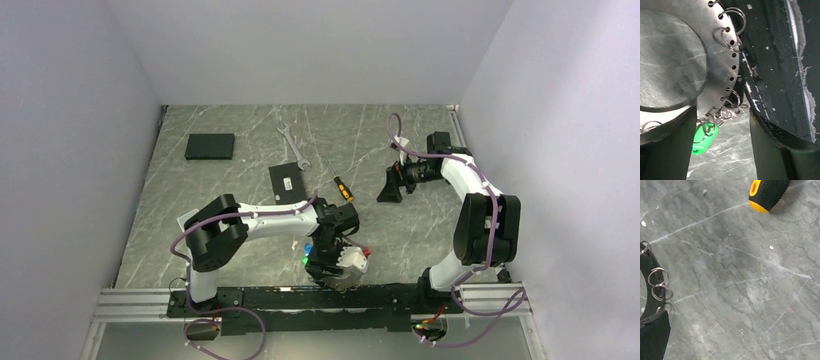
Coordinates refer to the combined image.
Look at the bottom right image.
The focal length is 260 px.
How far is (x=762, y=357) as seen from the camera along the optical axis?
0.25 m

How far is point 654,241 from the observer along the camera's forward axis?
325 millimetres

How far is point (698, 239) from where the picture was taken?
29.1 cm

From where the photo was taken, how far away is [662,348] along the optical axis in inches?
5.56

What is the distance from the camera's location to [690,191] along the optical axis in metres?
0.30

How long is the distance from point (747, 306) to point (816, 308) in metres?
0.07

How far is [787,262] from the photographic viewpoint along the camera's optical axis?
23.8cm

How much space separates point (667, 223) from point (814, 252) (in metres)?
0.17

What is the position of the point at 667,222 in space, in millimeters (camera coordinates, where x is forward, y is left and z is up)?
(314, 71, 55)

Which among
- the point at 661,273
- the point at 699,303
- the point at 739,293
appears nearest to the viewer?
the point at 739,293

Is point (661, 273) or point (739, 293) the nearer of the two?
point (739, 293)

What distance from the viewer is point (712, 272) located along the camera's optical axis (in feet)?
0.92

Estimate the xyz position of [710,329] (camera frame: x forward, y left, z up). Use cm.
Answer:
(28.1, 2.1, -6.4)

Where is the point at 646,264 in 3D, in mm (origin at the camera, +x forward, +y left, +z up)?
(330, 101, 6)

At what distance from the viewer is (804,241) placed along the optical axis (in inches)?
9.08

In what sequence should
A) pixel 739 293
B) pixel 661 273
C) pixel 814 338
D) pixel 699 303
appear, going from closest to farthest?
pixel 814 338 → pixel 739 293 → pixel 699 303 → pixel 661 273

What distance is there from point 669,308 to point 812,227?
184 mm

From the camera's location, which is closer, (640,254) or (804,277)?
(804,277)

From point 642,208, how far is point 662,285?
0.325 feet

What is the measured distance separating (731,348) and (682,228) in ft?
0.47

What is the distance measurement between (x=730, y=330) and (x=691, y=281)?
7.0 centimetres

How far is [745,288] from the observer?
0.26 m

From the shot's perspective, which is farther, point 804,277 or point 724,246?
point 724,246
